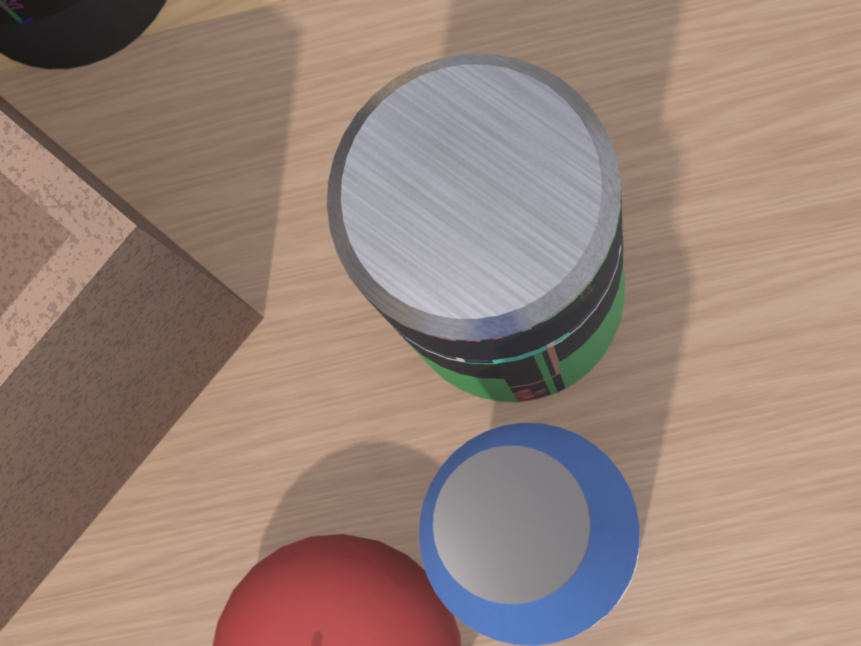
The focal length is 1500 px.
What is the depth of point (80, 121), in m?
0.479
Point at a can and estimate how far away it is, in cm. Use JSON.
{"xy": [484, 223], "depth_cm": 32.9}
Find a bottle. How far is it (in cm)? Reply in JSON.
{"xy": [529, 534], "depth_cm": 28.5}
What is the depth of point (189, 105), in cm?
47.5
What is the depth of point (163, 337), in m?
0.402
